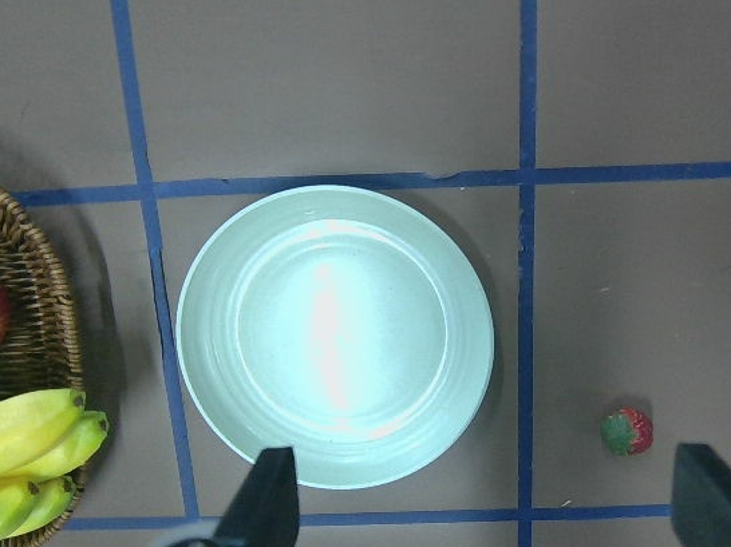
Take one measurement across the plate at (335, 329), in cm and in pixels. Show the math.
Real size ≈ 19.9 cm
Opposite edges: (189, 271), (481, 400)
Apparent size = sqrt((481 - 189)^2 + (400 - 271)^2) = 319 px
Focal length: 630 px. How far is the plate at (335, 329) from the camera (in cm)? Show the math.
Distance from the camera = focal length * real size / apparent size = 630 * 19.9 / 319 = 39.3 cm
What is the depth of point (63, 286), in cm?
37.5
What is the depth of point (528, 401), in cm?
42.7
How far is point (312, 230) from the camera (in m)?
0.390
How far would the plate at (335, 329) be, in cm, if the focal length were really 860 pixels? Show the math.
Distance from the camera = focal length * real size / apparent size = 860 * 19.9 / 319 = 53.6 cm
